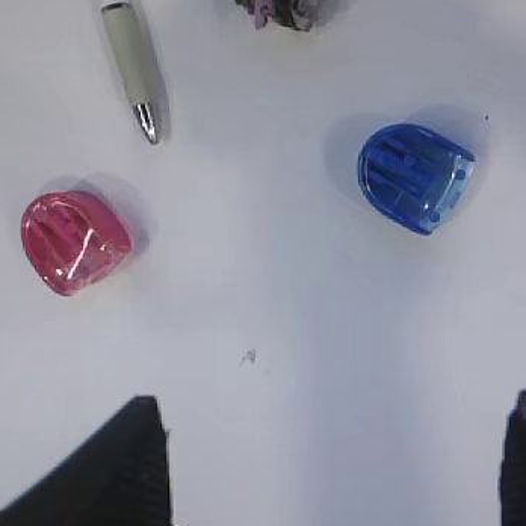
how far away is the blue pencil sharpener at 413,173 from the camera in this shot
27.6 centimetres
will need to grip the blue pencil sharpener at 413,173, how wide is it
4.0 centimetres
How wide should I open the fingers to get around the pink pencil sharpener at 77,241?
3.9 centimetres
